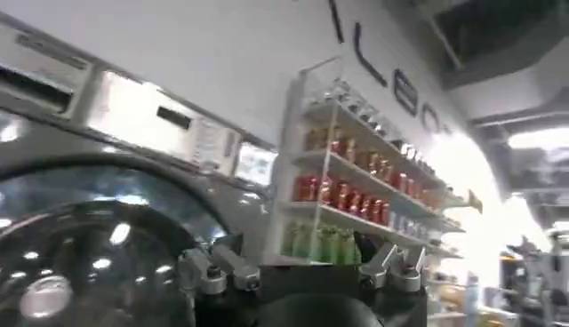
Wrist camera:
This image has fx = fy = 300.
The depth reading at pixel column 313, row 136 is 1941mm.
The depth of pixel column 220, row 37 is 1682mm.
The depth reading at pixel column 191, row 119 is 587mm.
